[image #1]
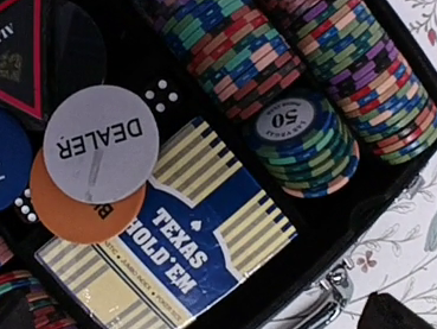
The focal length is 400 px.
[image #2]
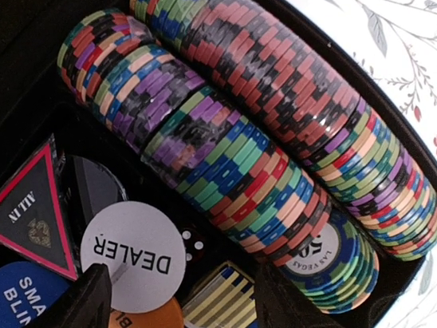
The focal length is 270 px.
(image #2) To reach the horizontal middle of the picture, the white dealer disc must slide right.
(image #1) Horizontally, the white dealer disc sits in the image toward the left.
